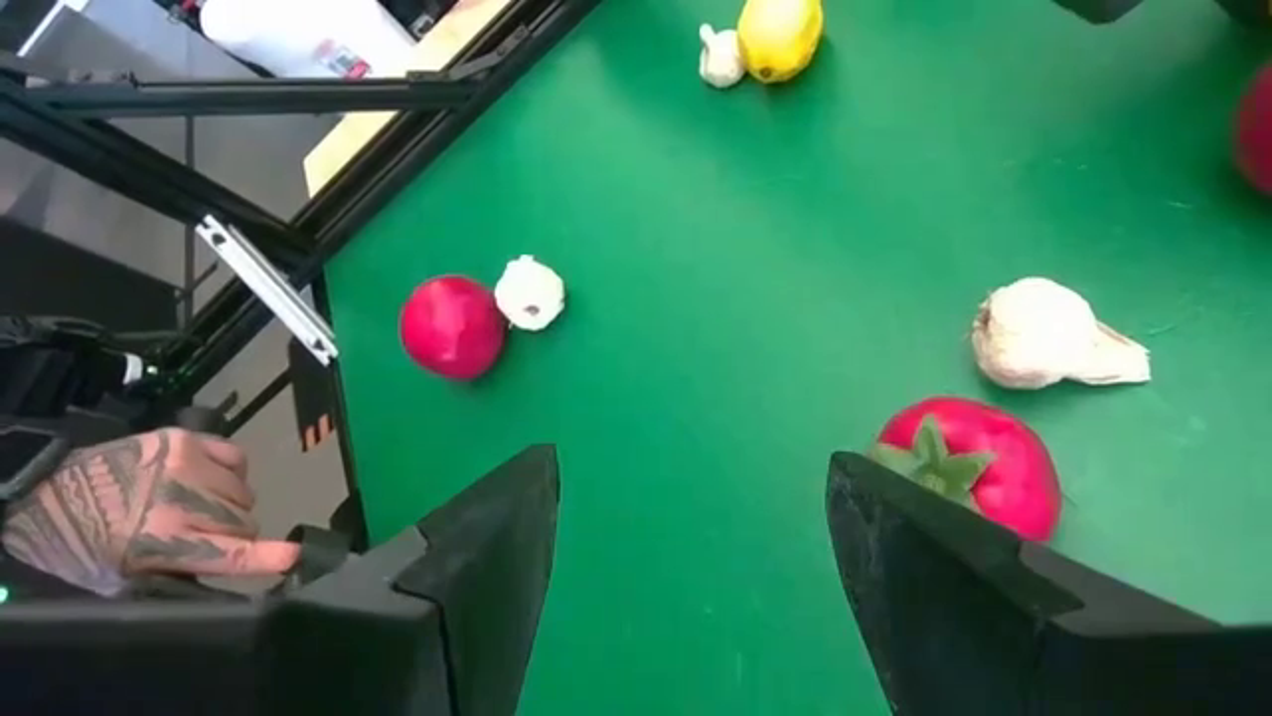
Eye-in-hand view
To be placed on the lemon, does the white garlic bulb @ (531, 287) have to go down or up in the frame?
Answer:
up
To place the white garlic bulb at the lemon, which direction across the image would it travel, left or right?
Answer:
right
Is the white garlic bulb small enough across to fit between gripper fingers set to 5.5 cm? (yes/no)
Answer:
yes
